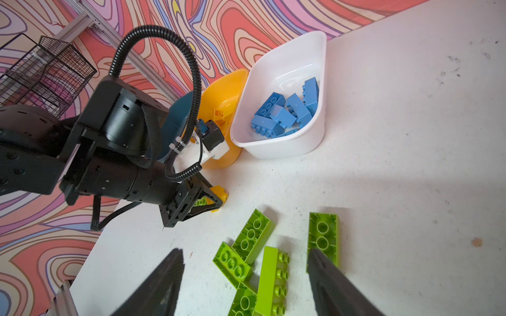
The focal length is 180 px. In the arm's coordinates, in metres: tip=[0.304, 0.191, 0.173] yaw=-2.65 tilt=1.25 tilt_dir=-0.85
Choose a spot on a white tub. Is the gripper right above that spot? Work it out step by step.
White tub: pixel (287, 54)
Spot straight below the gripper: (319, 289)
Gap right in the picture ≈ 0.057 m, ignoring height (the point only appears left of the landing spot because of the viewpoint)
Gap up in the picture ≈ 0.393 m
Picture right, in the arm's axes = (cos(yaw), sin(yaw)) = (cos(-2.65), sin(-2.65)) = (-0.882, -0.472)
Picture up, in the arm's axes = (-sin(yaw), cos(yaw)) = (0.472, -0.882)
Move = gap right · picture right + gap up · picture up = 0.057 · (-0.882, -0.472) + 0.393 · (0.472, -0.882) = (0.135, -0.374) m
Goal = tip + move = (0.304, 0.191) + (0.135, -0.374) = (0.439, -0.183) m
Length of the move = √(0.135² + (-0.374)²) = 0.398 m
Lined up (within 0.02 m)? 0.398 ≥ 0.02, so no
